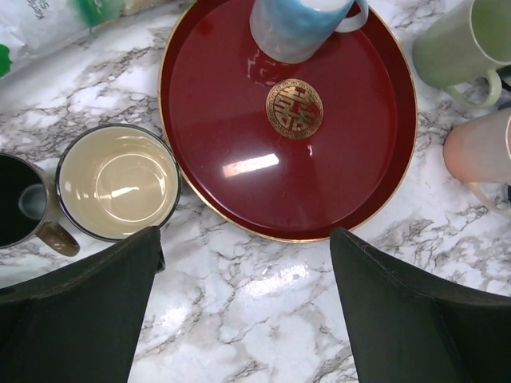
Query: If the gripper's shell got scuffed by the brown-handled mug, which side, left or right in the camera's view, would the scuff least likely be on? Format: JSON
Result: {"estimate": "right"}
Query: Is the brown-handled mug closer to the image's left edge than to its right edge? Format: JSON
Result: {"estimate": "yes"}
